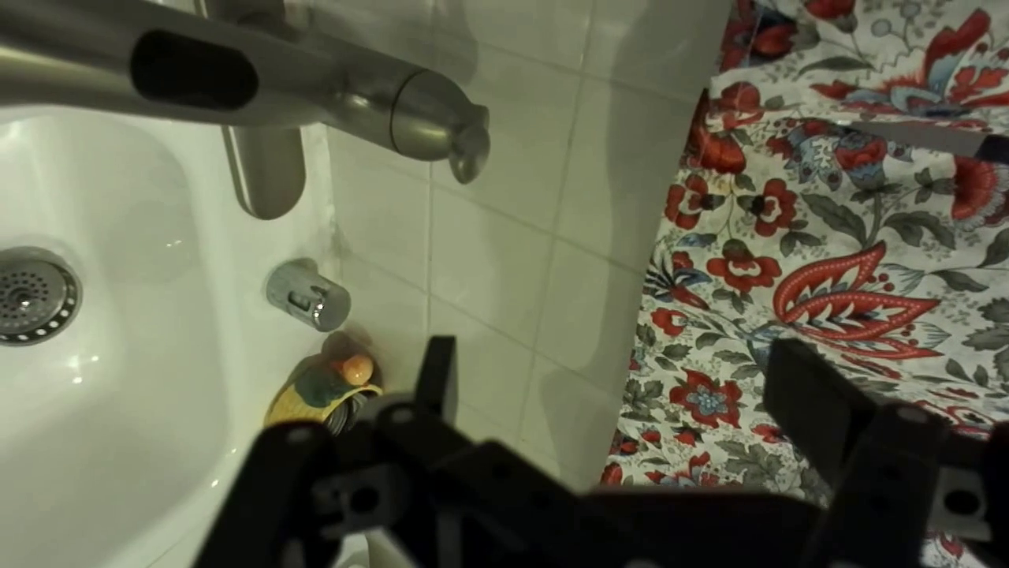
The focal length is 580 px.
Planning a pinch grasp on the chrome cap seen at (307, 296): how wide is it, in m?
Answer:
0.041 m
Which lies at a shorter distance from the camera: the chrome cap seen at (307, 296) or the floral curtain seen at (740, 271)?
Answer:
the floral curtain
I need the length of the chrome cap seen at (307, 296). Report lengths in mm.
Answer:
76 mm
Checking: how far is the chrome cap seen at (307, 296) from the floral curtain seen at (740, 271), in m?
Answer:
0.352 m
